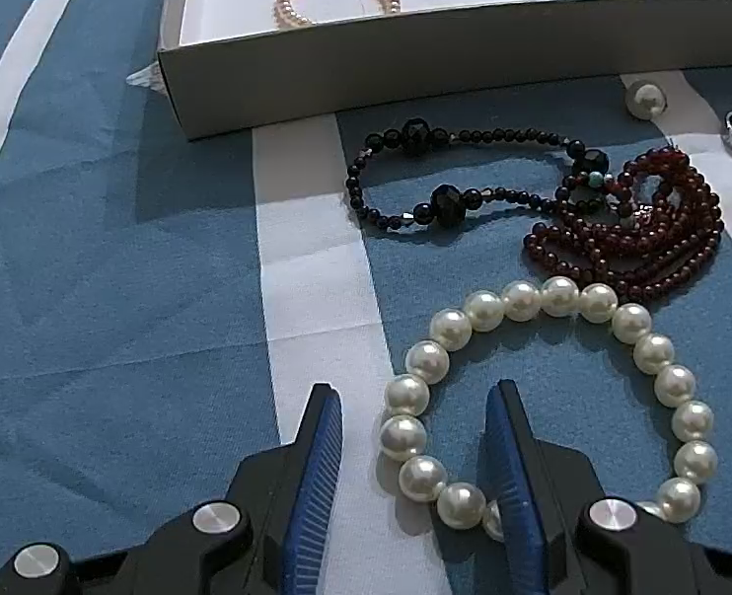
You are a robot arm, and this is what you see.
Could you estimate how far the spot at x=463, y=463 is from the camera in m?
0.123
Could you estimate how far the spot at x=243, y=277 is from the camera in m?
0.154
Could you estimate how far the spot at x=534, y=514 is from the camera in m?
0.080
